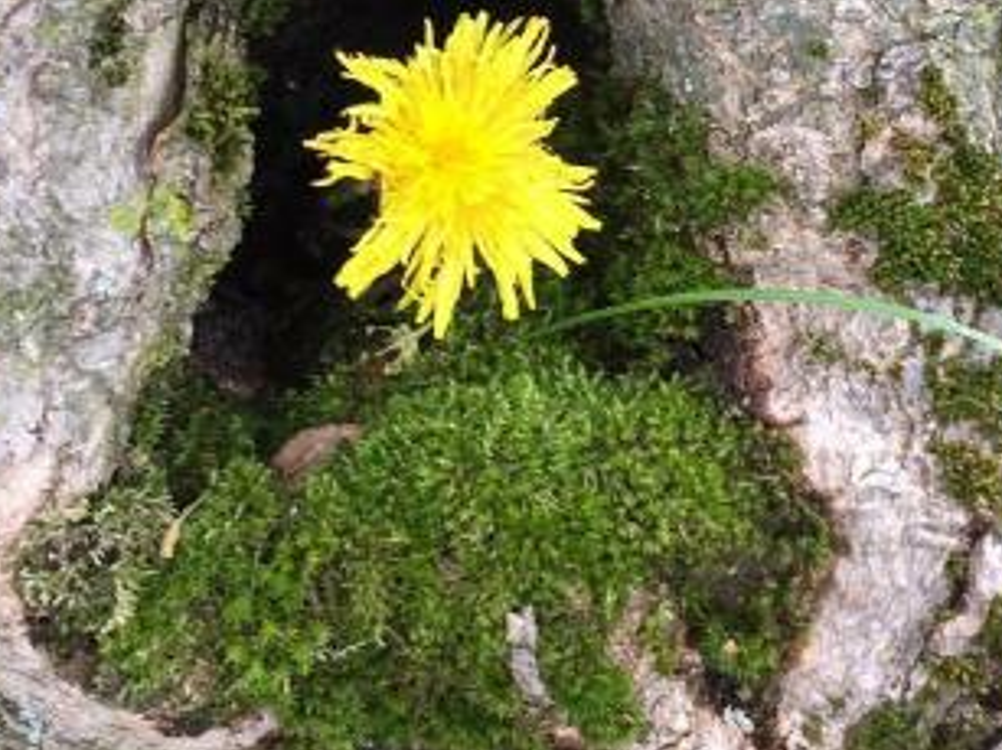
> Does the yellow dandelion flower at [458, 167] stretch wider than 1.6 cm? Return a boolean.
True
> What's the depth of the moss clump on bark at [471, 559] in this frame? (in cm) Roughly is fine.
36 cm.
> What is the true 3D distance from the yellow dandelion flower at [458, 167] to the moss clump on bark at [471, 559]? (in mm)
46 mm.
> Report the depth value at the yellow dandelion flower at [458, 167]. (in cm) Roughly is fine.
35 cm.
